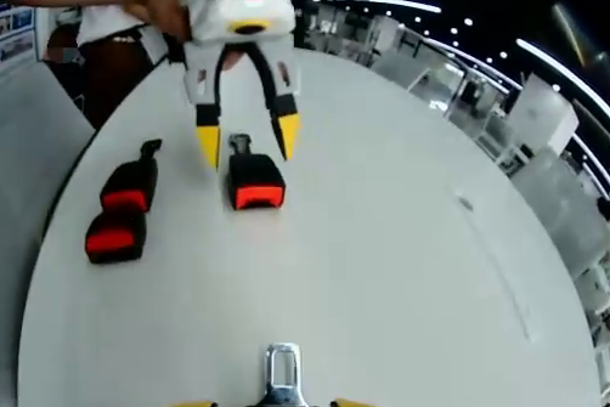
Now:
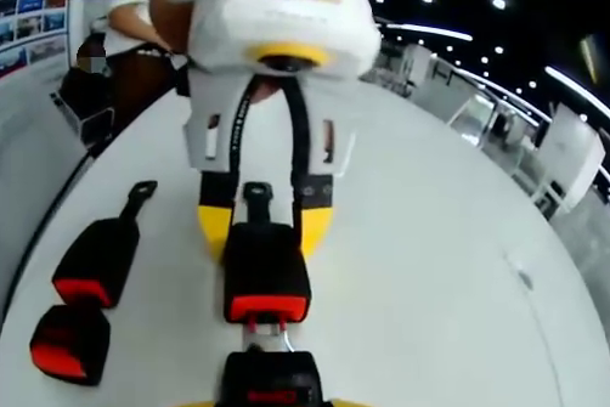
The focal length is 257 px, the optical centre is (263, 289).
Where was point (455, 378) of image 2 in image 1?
[399, 250]
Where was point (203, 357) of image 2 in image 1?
[216, 232]
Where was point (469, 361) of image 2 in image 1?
[411, 242]
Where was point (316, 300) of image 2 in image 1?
[288, 199]
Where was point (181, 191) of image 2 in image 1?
[182, 145]
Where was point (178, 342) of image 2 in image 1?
[197, 225]
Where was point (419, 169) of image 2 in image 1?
[370, 123]
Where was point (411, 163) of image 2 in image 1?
[363, 119]
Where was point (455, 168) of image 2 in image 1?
[407, 123]
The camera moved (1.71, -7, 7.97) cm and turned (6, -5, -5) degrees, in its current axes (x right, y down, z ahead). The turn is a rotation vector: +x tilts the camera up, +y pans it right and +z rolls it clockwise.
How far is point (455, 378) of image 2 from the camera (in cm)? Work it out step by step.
Match in image 1: (399, 250)
Lens distortion: too large to triangulate
Depth by eye ≈ 14.5 cm
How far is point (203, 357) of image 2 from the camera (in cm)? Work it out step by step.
Match in image 1: (216, 232)
Lens distortion: small
With the camera's turn undone = (216, 232) rotated by (-6, 5, 5) degrees = (243, 257)
Parallax in y = 257 - 357 = -100 px
Pixels from centre = 257 - 289 = -32 px
Depth = (focal length × move down - pixels from centre × move ahead) / parallax = (257 × (-7) - (-32) × 7.97) / (-100) = (-1799 - (-255.04)) / (-100) = -1543.96 / (-100) = 15.4 cm
